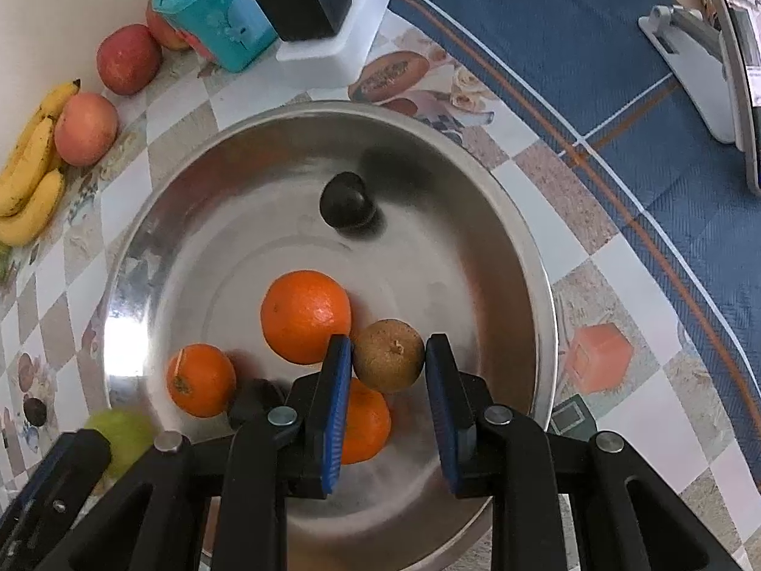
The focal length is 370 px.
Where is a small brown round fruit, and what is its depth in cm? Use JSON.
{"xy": [387, 349], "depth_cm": 11.6}
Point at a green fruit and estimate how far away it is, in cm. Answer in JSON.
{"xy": [130, 434], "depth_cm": 11.9}
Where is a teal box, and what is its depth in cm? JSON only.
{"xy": [208, 3], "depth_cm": 18.8}
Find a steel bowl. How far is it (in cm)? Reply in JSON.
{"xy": [448, 255], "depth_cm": 16.1}
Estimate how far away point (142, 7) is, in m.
0.287
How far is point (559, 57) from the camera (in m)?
0.184
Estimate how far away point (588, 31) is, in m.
0.186
